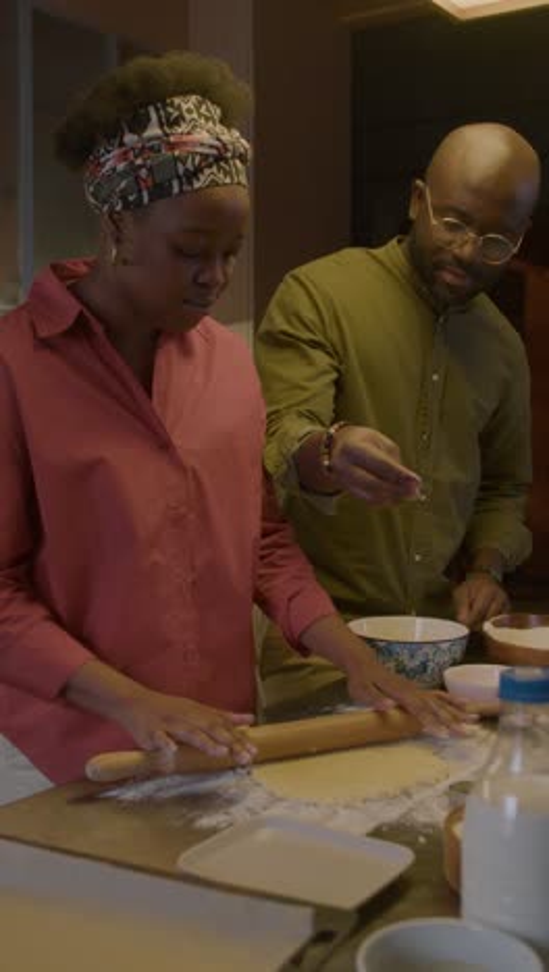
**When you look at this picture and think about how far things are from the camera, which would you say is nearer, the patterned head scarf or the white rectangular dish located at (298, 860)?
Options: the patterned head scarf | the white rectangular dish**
the white rectangular dish

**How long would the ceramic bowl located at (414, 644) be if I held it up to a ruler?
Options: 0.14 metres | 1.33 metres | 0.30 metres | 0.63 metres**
0.14 metres

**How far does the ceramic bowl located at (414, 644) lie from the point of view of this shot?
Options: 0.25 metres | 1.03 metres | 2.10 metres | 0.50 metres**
2.10 metres

